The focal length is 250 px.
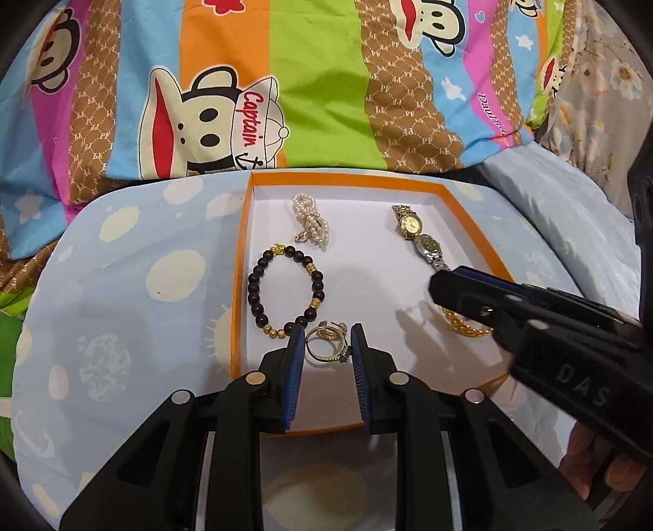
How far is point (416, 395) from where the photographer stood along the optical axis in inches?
2.66

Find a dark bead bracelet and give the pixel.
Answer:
[286,292]

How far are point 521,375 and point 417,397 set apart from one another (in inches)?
1.31

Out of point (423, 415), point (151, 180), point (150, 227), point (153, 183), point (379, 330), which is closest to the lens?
point (423, 415)

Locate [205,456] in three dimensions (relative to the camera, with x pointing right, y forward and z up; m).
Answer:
(-0.063, 0.092, -0.100)

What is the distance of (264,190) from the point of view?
226 millimetres

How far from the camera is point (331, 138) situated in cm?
33.7

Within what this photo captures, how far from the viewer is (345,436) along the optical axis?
4.45 inches

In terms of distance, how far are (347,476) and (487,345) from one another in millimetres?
136

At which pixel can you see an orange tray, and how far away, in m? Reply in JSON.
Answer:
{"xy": [239, 262], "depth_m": 0.152}

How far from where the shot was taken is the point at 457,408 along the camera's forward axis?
64 millimetres

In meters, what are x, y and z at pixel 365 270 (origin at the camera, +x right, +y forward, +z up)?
(0.030, 0.192, -0.004)

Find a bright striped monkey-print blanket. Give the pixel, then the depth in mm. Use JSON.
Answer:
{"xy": [253, 90], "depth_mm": 274}

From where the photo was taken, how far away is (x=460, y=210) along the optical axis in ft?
0.743

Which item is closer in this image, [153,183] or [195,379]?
[195,379]

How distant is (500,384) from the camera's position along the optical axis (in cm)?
13.6

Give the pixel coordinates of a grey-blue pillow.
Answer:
(571,204)

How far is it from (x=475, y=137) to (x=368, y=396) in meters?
0.457

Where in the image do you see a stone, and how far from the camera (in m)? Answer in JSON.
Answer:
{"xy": [327, 351], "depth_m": 0.146}

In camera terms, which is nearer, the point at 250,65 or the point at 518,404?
the point at 518,404

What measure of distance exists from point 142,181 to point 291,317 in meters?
0.290

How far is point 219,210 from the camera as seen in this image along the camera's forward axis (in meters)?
0.217
